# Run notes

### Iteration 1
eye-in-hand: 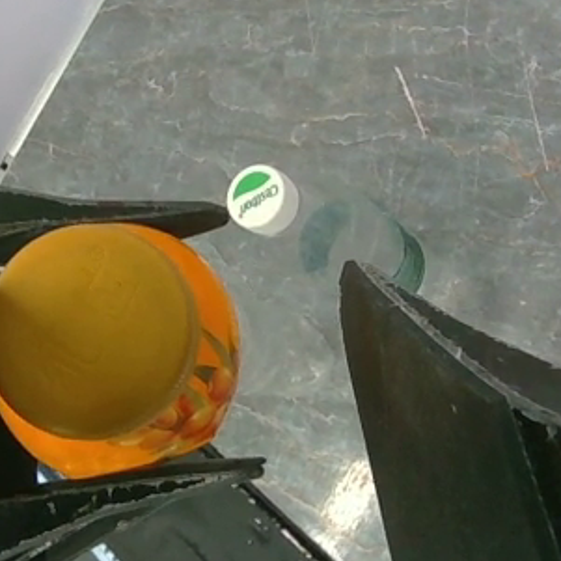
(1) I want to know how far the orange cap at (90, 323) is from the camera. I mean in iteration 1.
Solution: Close to 5.3 inches.

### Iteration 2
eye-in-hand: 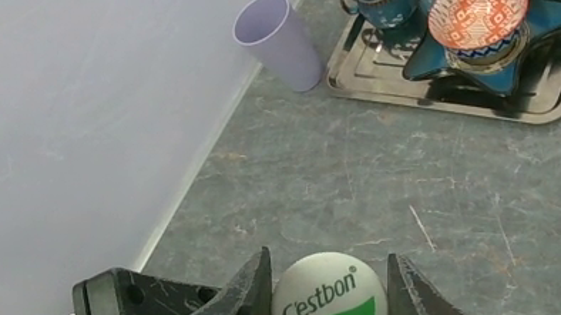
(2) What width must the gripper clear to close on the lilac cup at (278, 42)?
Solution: About 3.0 inches, judging by the image.
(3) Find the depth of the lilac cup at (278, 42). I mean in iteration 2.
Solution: The camera is 28.7 inches from the lilac cup at (278, 42).
